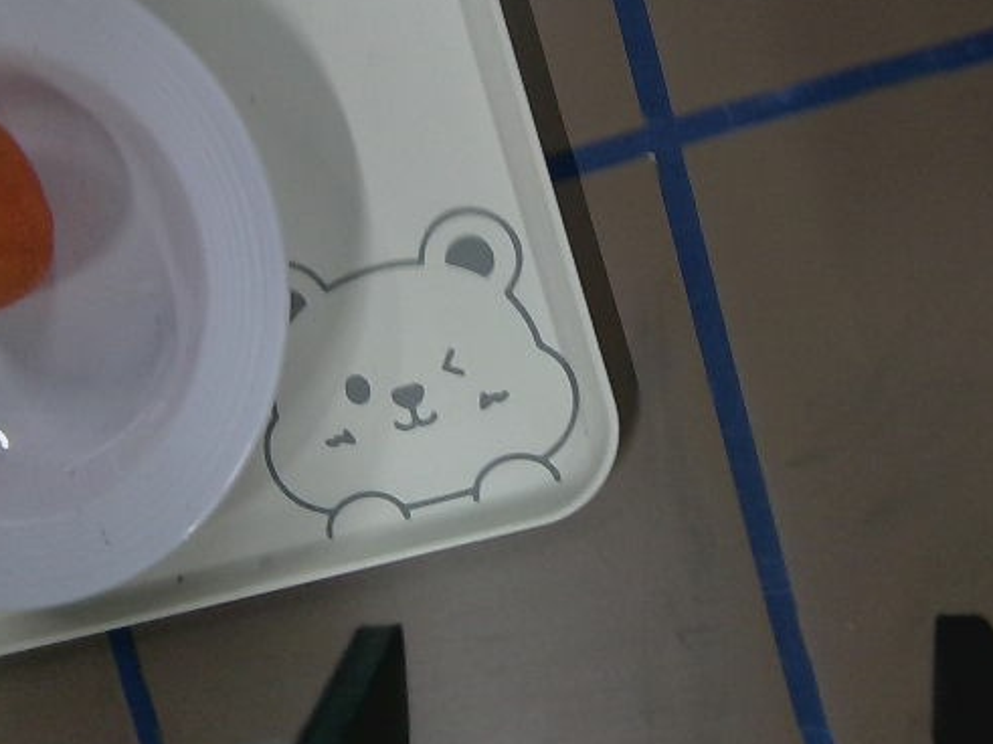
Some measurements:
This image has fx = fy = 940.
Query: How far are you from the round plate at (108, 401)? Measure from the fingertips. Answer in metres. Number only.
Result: 0.263
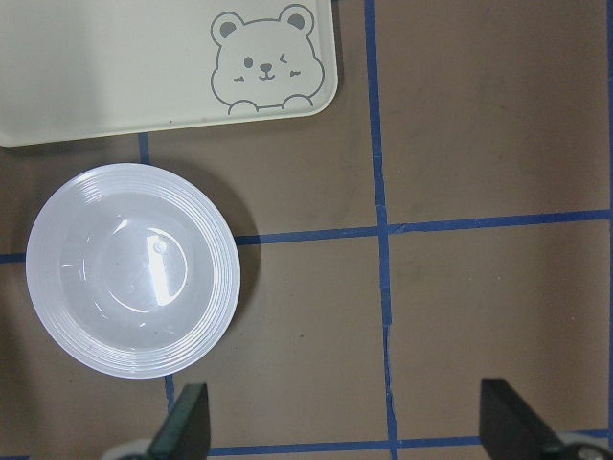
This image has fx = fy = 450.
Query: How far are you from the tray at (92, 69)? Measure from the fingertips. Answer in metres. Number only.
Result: 0.441
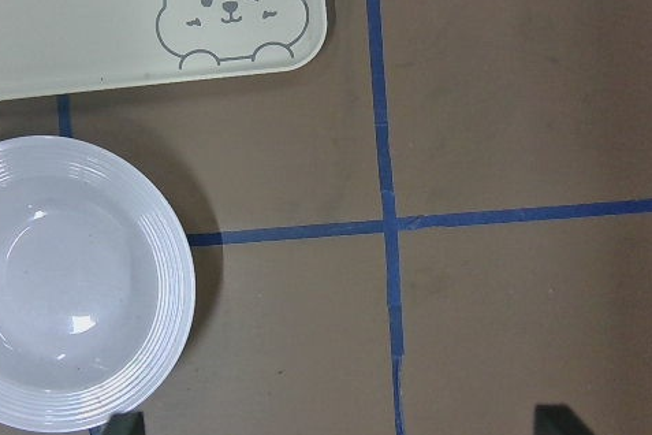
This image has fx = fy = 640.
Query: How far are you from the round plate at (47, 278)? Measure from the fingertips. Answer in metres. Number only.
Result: 0.394
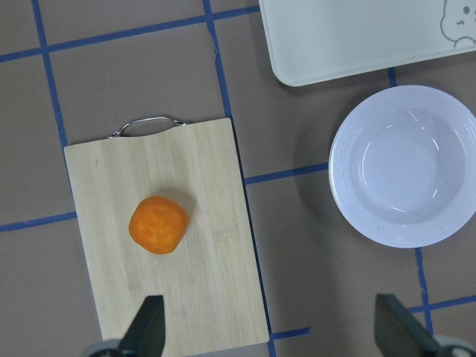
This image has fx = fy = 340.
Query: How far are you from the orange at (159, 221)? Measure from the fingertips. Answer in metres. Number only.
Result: 0.294
